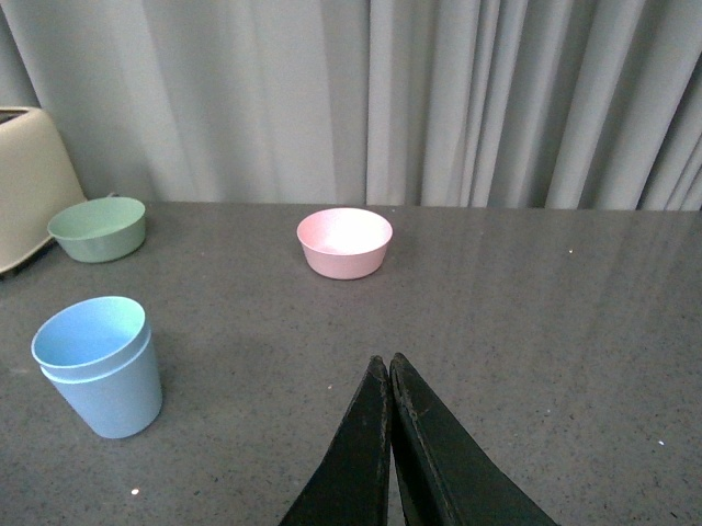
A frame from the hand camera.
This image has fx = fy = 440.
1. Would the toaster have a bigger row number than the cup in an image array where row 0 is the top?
No.
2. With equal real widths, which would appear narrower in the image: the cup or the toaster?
The toaster.
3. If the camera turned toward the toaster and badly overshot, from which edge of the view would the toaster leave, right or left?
Right.
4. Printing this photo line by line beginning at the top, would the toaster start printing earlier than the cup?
Yes.
